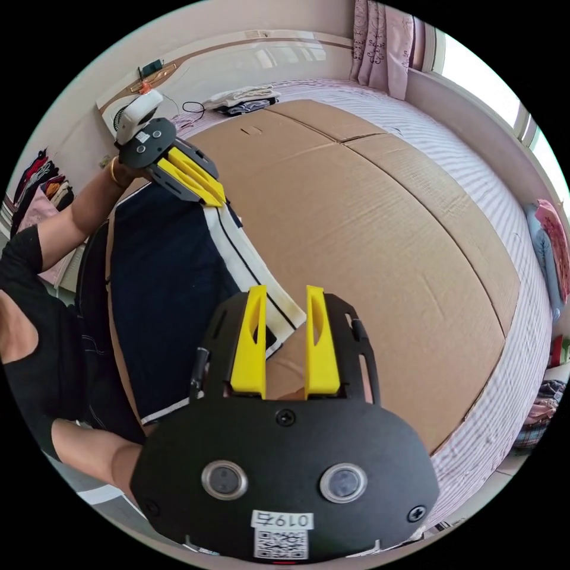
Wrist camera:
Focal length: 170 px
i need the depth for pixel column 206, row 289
44.1 centimeters.
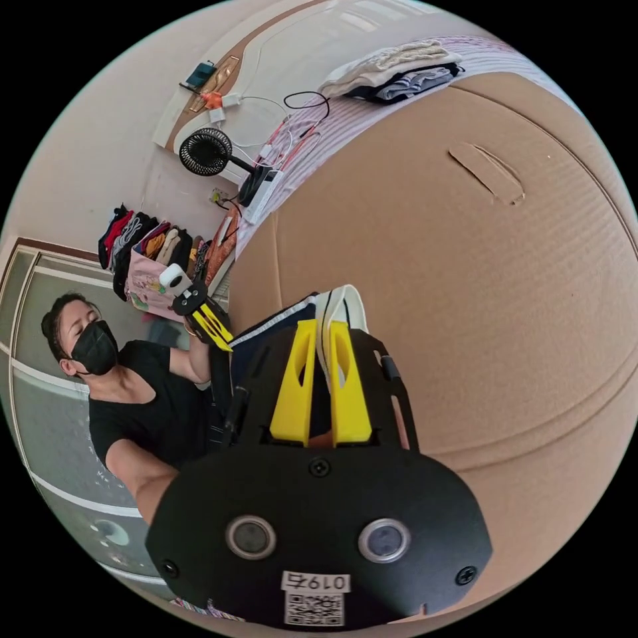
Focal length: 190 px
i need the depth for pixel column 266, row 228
77.0 centimeters.
